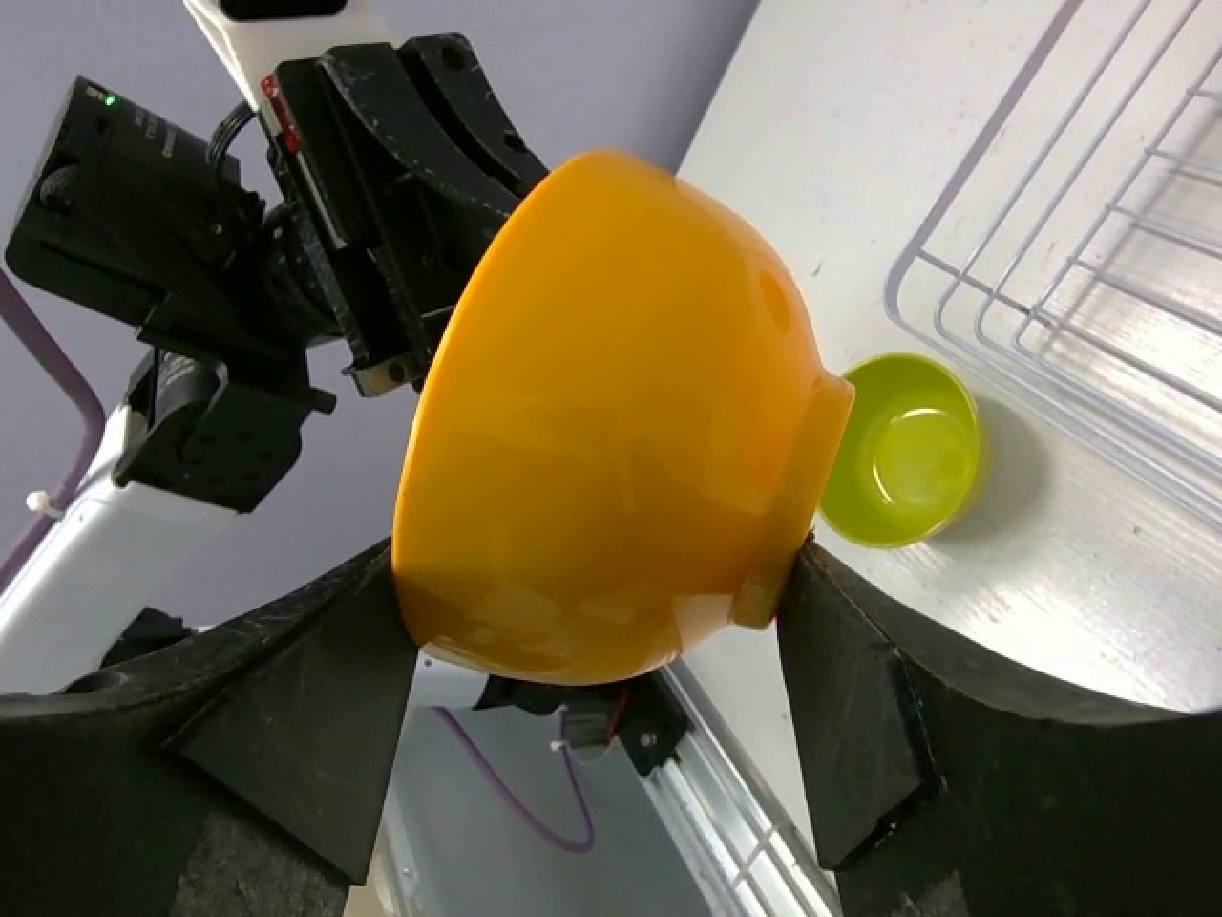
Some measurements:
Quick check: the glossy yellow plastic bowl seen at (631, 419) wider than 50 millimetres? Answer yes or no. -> Yes
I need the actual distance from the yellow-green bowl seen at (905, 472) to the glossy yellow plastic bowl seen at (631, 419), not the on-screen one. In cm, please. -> Roughly 39.2 centimetres
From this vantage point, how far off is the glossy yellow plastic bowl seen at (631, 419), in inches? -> Roughly 4.6 inches
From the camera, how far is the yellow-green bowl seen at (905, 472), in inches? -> Roughly 18.4 inches
